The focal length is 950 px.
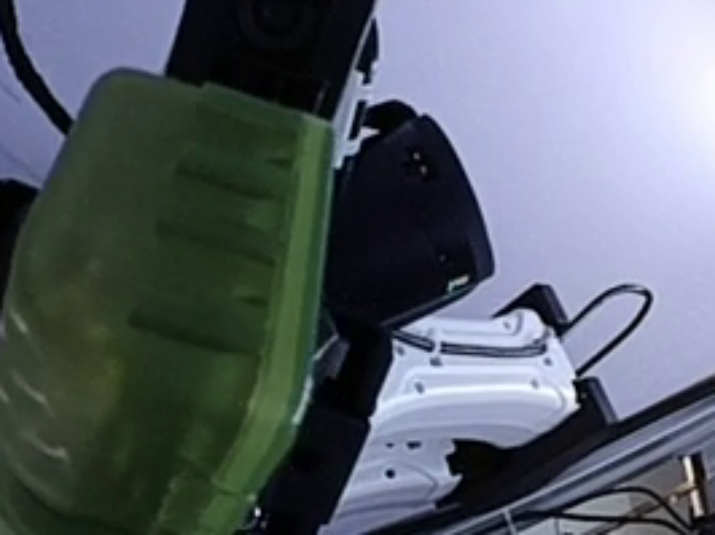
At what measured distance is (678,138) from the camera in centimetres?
70.4

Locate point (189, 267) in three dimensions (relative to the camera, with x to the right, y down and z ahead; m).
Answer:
(-0.013, 0.000, 0.075)

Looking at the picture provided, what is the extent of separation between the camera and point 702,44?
0.680 meters

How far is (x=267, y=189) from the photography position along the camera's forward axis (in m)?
0.083

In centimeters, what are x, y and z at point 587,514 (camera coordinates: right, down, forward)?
(19.8, 20.9, 77.7)

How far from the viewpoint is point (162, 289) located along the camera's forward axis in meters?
0.073

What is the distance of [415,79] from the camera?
656mm

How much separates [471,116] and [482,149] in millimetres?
25

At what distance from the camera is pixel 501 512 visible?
30.25 inches

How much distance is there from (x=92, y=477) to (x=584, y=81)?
64.6 centimetres

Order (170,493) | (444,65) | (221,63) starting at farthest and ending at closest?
(444,65) > (221,63) > (170,493)

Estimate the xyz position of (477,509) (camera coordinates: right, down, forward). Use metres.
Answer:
(0.102, 0.199, 0.768)

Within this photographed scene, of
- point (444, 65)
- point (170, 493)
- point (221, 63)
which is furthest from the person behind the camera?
point (444, 65)

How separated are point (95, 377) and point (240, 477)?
14 mm

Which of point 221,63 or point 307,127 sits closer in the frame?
point 307,127

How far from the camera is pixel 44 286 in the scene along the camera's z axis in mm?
72

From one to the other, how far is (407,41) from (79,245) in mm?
594

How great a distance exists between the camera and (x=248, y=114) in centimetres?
8.9

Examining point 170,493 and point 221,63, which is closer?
point 170,493

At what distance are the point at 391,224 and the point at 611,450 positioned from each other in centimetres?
55.3

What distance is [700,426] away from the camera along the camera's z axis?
0.773 metres
